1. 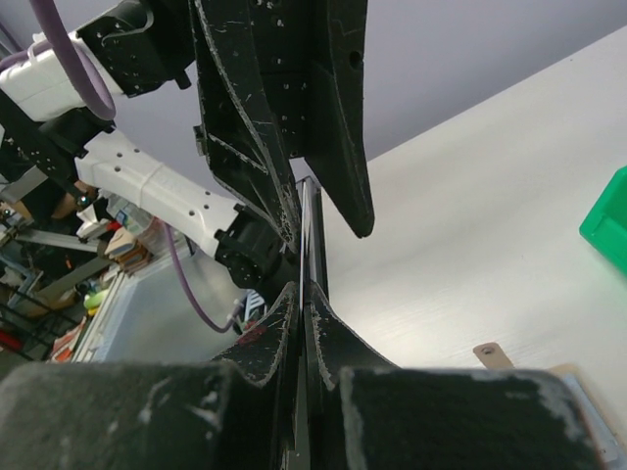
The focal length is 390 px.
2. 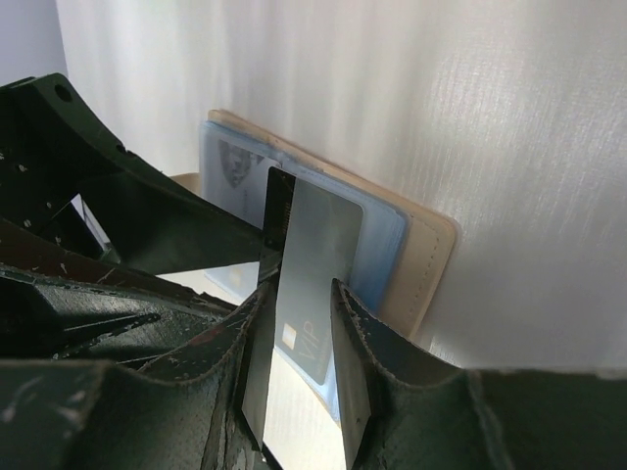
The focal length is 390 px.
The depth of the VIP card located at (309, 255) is 16.4 cm.
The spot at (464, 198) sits 10.8 cm from the camera.
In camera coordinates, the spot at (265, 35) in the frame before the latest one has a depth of 17.5 cm.
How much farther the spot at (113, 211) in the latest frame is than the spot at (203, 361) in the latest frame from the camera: 10.1 cm.
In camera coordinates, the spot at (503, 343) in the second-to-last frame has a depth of 35.6 cm.
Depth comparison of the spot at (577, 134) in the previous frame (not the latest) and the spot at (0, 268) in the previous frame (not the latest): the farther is the spot at (0, 268) in the previous frame (not the latest).
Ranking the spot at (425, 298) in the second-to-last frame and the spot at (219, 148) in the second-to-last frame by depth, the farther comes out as the spot at (425, 298) in the second-to-last frame.
